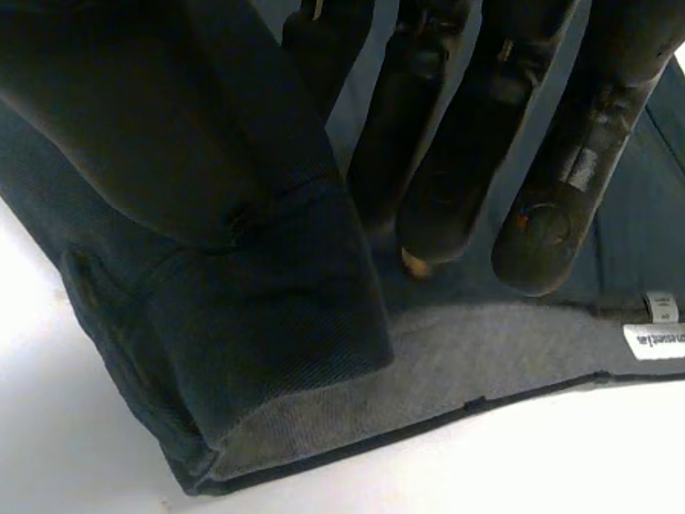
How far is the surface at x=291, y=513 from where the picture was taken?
16.9 cm.
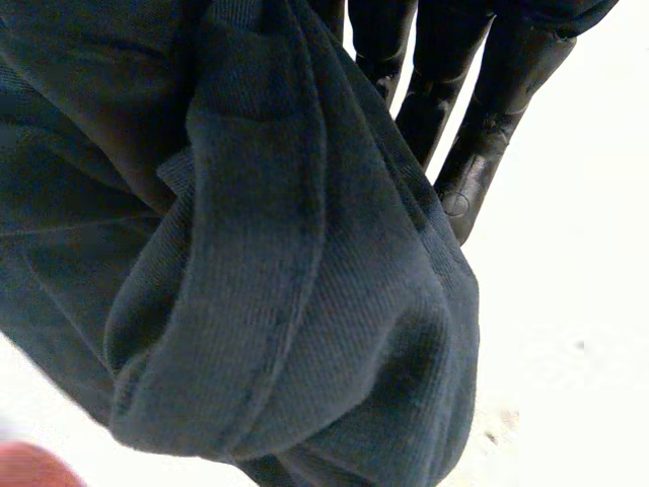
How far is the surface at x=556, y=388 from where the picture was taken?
44.0 cm.
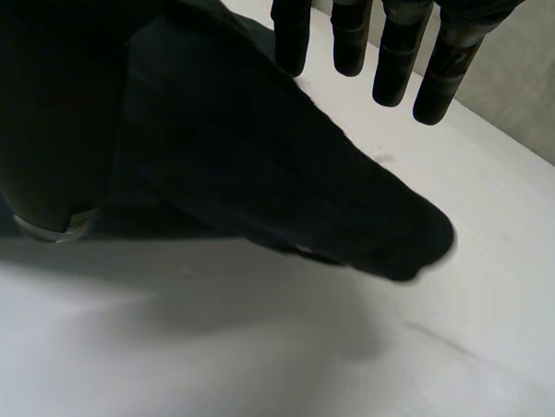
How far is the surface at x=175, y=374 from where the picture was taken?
14.3 cm.
